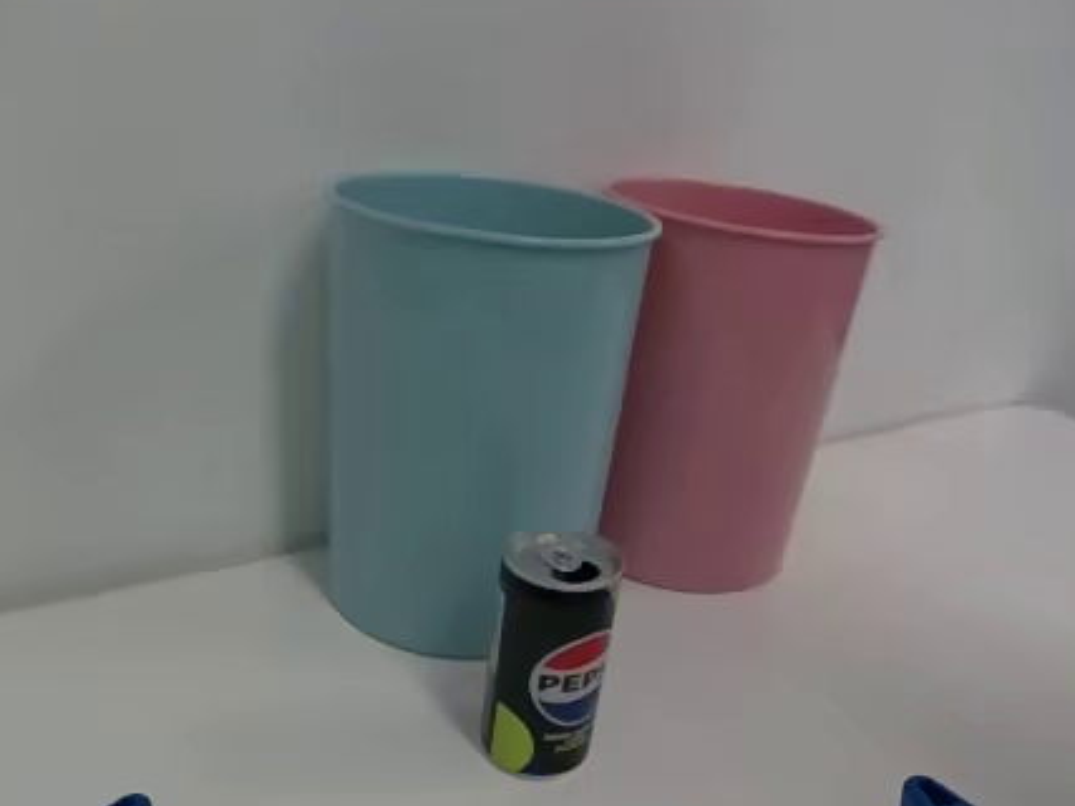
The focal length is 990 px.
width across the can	0.049m
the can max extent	0.111m
